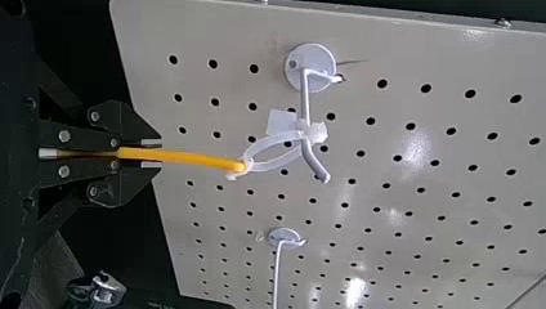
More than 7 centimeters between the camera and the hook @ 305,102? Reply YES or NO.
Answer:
YES
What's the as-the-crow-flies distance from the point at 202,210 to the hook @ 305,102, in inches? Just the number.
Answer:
7.2
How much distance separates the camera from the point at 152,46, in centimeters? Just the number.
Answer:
19.2
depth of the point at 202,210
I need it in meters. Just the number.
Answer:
0.283
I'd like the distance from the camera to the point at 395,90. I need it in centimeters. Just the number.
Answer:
18.7
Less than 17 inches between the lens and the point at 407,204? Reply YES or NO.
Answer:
YES
